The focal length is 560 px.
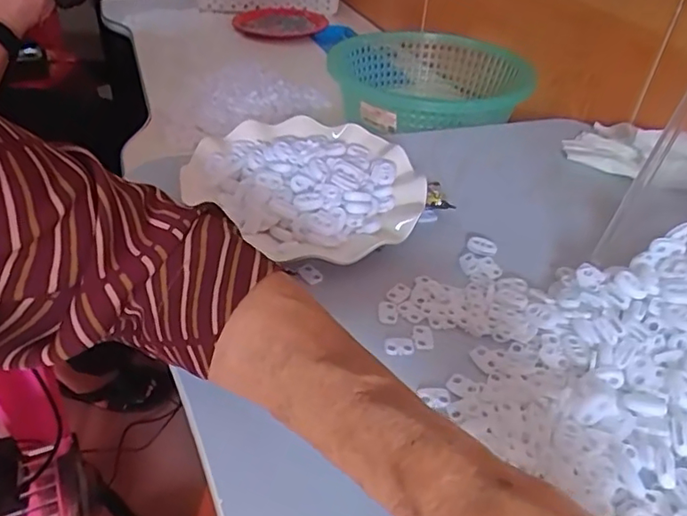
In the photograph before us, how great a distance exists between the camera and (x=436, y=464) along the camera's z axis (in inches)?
6.80

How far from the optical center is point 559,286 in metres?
0.382

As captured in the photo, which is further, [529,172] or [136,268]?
[529,172]

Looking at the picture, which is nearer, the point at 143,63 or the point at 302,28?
the point at 143,63

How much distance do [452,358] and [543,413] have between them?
0.059 m

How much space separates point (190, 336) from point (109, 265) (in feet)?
0.162

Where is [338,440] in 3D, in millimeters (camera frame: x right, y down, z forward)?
(-2, 69, 212)

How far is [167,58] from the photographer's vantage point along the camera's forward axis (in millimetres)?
907

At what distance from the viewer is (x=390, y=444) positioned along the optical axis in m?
0.189

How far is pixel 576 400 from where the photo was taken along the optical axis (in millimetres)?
304

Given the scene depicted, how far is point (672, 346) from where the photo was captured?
1.087 feet

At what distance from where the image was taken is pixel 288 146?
1.514 feet

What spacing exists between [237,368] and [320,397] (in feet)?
0.163

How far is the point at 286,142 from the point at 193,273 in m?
0.220

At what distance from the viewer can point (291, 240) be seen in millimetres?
393

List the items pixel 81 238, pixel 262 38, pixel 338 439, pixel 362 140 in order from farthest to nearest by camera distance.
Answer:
pixel 262 38 → pixel 362 140 → pixel 81 238 → pixel 338 439

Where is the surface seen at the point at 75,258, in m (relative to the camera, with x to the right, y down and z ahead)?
(-0.120, 0.000, 0.251)

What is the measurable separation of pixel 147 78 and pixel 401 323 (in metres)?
0.633

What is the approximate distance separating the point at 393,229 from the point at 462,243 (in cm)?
6.1

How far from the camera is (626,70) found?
706 mm

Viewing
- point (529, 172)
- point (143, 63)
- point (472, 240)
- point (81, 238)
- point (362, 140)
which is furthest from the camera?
point (143, 63)

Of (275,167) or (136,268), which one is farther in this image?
(275,167)

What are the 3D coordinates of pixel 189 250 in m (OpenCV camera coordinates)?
(-0.076, -0.004, 0.276)
